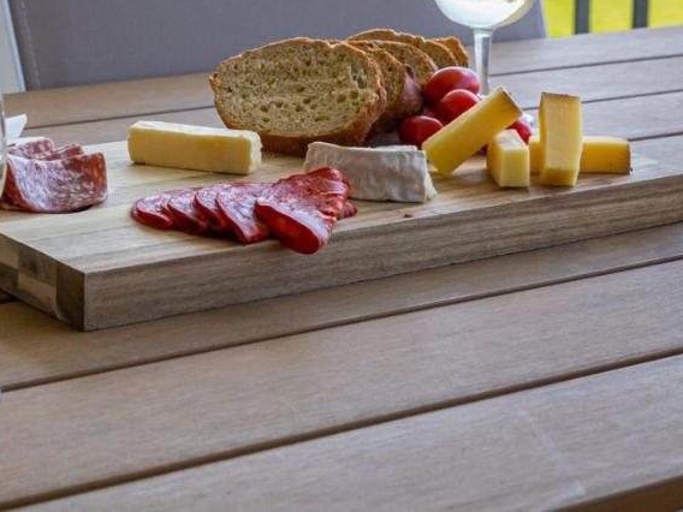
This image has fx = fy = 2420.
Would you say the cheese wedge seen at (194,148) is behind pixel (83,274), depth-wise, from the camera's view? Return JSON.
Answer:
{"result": true}
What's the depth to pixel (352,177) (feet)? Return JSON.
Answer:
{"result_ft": 4.1}
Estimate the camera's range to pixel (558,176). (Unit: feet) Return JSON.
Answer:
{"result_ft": 4.1}
